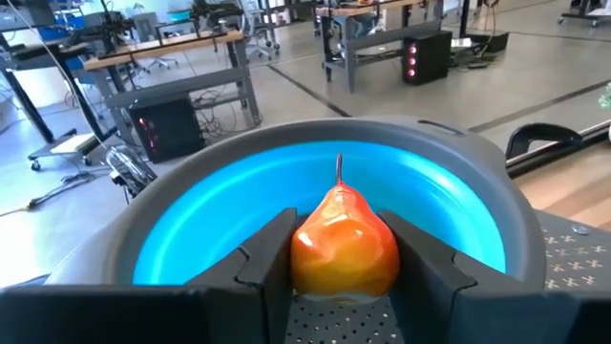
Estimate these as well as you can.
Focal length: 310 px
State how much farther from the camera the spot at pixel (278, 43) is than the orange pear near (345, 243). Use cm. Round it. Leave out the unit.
557
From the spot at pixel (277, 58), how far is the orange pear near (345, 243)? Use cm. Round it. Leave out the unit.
553
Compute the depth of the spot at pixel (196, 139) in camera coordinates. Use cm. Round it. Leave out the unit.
274
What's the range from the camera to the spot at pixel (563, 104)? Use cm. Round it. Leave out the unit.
269
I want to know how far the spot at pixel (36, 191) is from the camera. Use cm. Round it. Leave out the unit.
244
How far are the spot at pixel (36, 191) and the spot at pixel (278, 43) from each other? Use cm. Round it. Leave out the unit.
440
